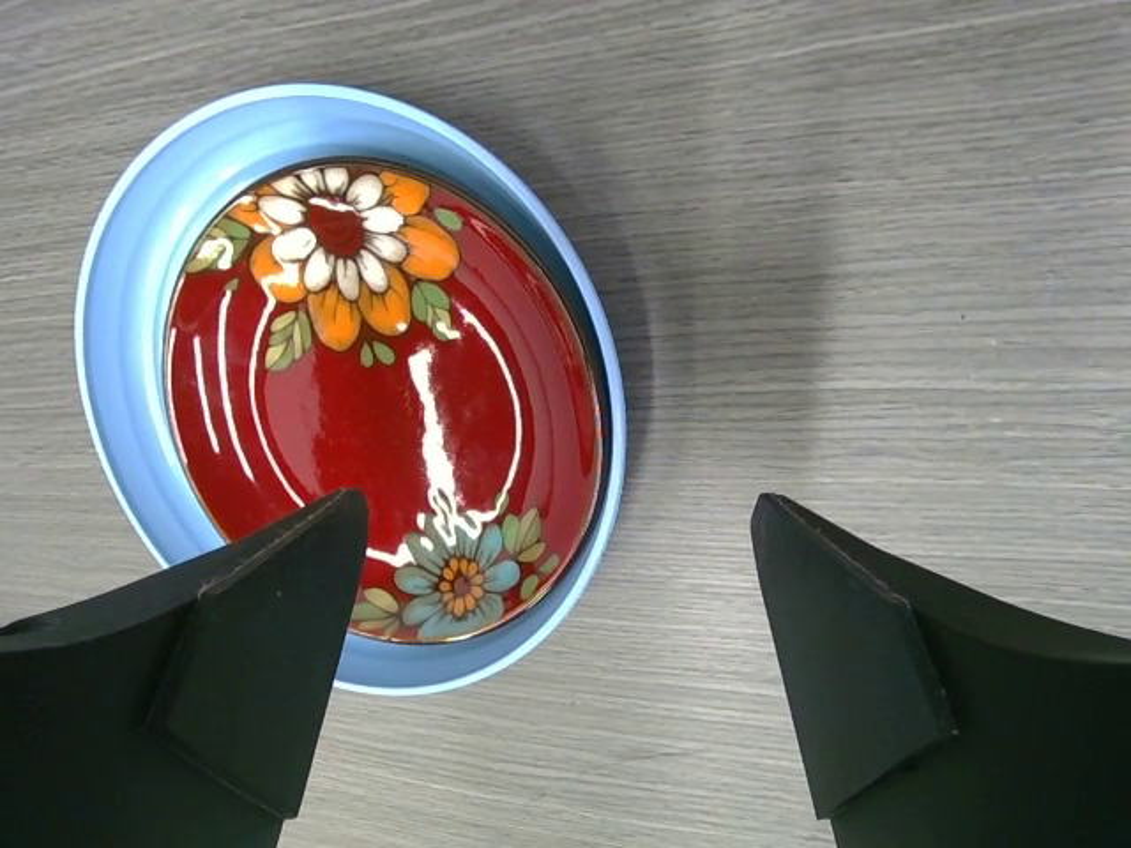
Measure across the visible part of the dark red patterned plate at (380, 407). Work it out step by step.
True size ≈ 15.3 cm
Edge pixels: (193, 255), (583, 537)
Size in the image = sqrt((583 - 193)^2 + (537 - 255)^2) = 481 px
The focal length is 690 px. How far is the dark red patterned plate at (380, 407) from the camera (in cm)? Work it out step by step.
Distance = focal length * true size / size in the image = 690 * 15.3 / 481 = 21.9 cm
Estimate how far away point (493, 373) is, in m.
0.210
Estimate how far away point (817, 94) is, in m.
0.179
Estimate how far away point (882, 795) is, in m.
0.087
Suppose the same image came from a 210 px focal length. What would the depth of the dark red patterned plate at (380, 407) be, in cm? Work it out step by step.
Distance = focal length * true size / size in the image = 210 * 15.3 / 481 = 6.7 cm
